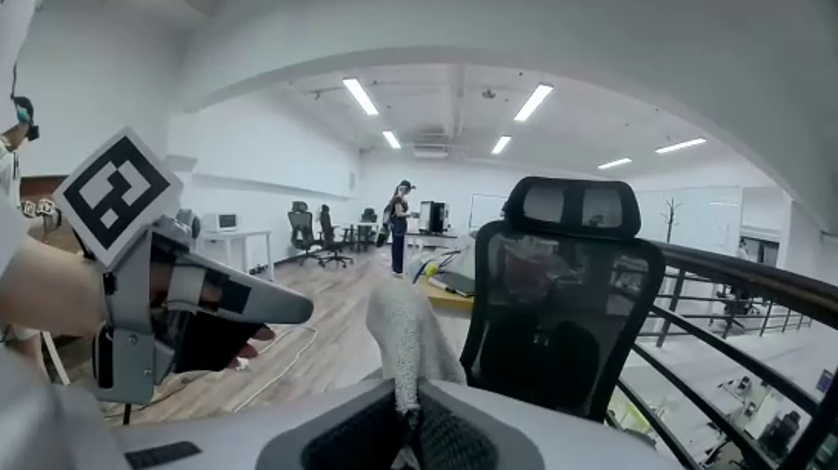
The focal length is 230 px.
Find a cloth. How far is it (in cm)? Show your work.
Location: (405, 329)
Edges: (379, 353), (440, 327)
Span in the image = sqrt((440 - 379)**2 + (353 - 327)**2) = 66 px
Physical span ~ 3.5 cm
Depth = focal length * physical span / span in the image = 230 * 3.5 / 66 = 12.2 cm
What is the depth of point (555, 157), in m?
4.72
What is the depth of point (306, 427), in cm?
6.0
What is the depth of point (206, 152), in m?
2.12
